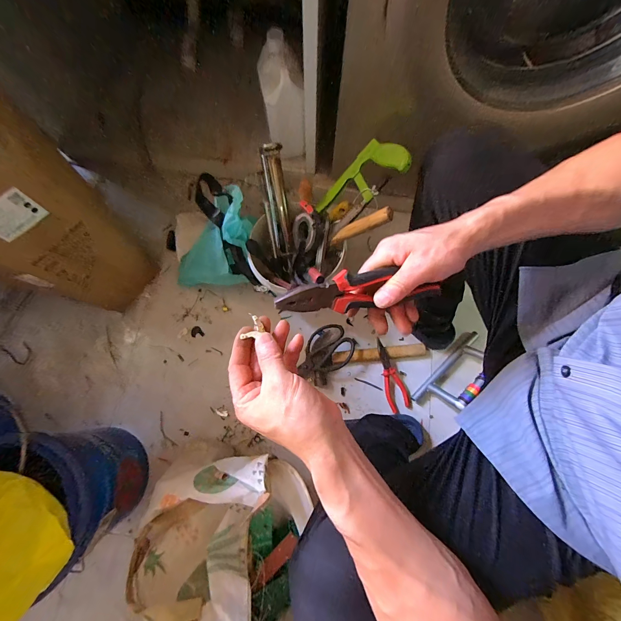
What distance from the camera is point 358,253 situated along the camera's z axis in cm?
85.8

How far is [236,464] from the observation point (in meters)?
0.521

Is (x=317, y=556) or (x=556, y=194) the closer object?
(x=556, y=194)

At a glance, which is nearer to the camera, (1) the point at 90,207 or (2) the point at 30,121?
(2) the point at 30,121

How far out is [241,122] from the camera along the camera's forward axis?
785mm

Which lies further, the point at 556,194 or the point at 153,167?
the point at 153,167

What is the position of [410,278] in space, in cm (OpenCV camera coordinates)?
(10.0, -3.2, 28.9)

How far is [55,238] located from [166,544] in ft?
2.026

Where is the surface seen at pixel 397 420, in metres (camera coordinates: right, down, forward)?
(0.224, 0.283, 0.738)

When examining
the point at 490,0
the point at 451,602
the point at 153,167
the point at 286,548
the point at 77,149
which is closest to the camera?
the point at 451,602

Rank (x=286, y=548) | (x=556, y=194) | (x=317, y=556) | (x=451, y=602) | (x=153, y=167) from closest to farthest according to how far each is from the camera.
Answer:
(x=451, y=602) < (x=556, y=194) < (x=317, y=556) < (x=286, y=548) < (x=153, y=167)

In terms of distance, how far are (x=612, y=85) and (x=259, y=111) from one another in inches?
27.90

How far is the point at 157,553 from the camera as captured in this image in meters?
0.522

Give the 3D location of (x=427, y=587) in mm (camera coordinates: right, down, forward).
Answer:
(92, 217, 226)

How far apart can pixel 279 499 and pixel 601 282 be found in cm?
65.7

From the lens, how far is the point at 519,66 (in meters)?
0.507

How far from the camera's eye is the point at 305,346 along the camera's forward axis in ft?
2.412

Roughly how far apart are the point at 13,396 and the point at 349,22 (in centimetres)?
110.8

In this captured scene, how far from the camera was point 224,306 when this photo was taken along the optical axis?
0.807m

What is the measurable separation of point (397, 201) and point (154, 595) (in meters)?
0.974

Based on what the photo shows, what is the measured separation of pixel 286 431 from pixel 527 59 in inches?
28.05

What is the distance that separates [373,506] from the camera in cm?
24.5

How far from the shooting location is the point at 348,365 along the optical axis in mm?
753
